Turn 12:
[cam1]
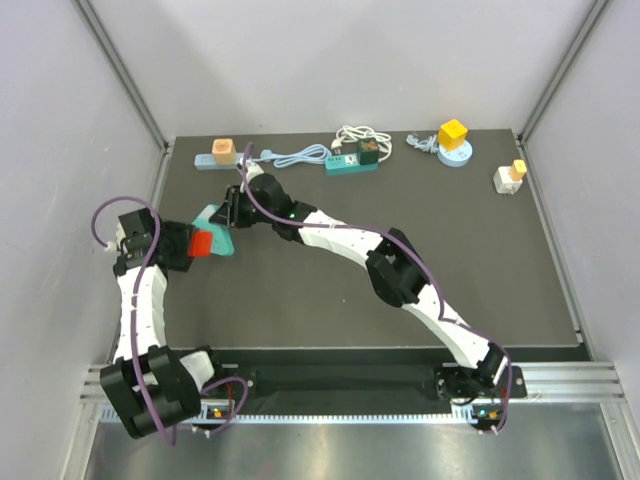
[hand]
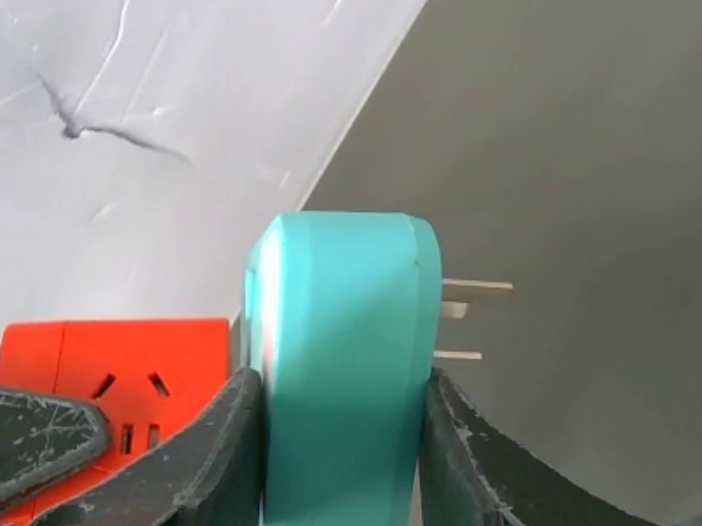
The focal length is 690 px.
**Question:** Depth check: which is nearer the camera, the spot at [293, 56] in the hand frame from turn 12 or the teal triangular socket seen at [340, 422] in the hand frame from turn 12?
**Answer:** the teal triangular socket seen at [340, 422] in the hand frame from turn 12

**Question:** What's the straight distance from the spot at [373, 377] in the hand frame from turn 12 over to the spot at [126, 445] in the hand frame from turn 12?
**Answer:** 71mm

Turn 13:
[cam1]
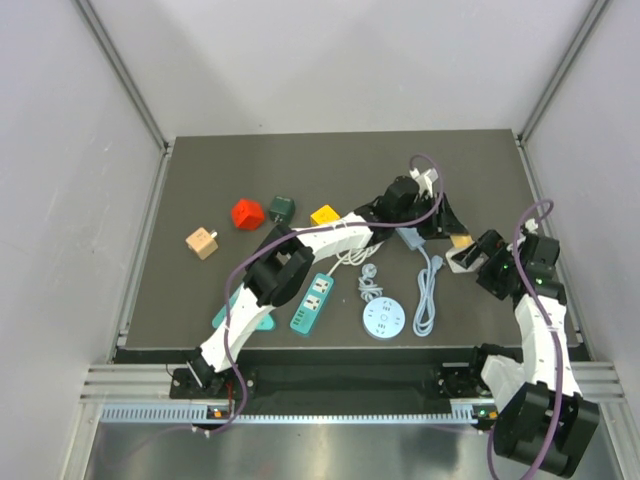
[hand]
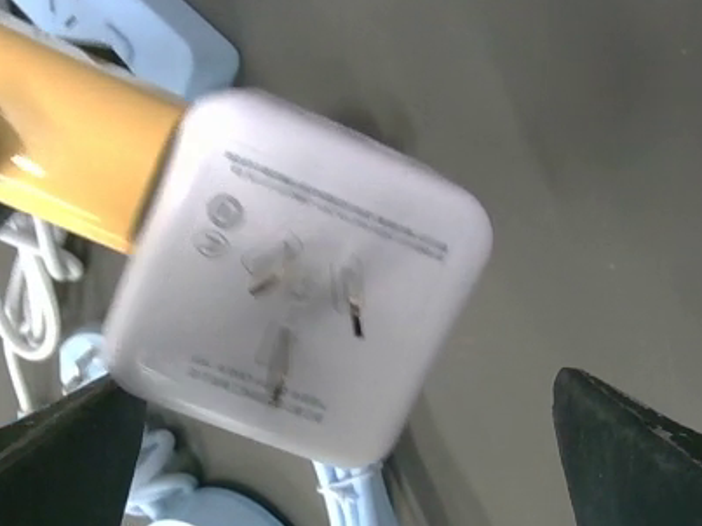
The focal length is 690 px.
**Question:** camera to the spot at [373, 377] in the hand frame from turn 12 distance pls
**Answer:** 123mm

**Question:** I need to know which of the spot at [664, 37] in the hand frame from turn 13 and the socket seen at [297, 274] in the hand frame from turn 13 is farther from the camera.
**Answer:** the spot at [664, 37] in the hand frame from turn 13

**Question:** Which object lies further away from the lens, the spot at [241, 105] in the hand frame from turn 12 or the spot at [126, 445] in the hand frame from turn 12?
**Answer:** the spot at [241, 105] in the hand frame from turn 12

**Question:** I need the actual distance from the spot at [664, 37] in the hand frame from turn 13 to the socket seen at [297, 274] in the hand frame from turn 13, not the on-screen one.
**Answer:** 129mm

